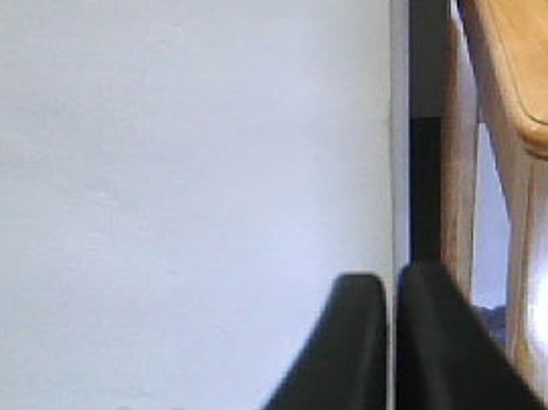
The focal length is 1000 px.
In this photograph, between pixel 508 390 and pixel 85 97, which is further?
pixel 85 97

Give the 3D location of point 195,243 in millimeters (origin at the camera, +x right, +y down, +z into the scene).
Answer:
(-70, 34, 934)

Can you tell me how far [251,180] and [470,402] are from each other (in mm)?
805

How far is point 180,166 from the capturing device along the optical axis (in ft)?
2.905

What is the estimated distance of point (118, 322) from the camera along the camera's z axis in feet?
3.260

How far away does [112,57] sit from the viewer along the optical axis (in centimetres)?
82.5

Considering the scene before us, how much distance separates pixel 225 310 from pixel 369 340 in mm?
885

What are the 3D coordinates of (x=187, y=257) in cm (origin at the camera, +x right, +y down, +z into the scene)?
(-7.8, 4.7, 94.4)

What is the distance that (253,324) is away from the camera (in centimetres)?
98.8

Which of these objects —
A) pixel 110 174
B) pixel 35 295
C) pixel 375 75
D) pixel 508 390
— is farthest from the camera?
pixel 35 295

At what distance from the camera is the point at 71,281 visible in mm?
967

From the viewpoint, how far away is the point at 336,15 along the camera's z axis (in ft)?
2.592

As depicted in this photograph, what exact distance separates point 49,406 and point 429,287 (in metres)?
0.998

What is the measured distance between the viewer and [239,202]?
35.63 inches

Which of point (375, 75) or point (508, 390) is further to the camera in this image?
point (375, 75)

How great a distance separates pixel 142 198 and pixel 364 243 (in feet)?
0.666

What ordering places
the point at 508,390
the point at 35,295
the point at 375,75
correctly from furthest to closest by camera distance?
1. the point at 35,295
2. the point at 375,75
3. the point at 508,390

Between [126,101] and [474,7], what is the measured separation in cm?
32.4

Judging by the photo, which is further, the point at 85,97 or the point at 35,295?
the point at 35,295

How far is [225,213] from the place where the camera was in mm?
912

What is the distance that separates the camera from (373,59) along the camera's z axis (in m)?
0.812

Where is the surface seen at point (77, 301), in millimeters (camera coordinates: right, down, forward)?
(-180, 88, 980)

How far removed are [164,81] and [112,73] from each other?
42mm
